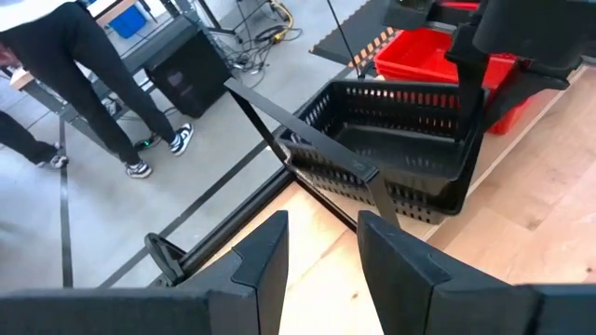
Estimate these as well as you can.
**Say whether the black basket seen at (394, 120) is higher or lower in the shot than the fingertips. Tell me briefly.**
The black basket seen at (394, 120) is higher in the shot.

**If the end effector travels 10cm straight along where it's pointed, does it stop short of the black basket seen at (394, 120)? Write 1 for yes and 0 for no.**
1

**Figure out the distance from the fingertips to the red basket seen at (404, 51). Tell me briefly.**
About 33.7cm from the red basket seen at (404, 51).

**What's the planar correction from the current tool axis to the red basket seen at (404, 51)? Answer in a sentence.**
Move 11.9cm to the right and 6.8cm up.

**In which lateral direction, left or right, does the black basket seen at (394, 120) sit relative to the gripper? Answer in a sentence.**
For the black basket seen at (394, 120), it's right.

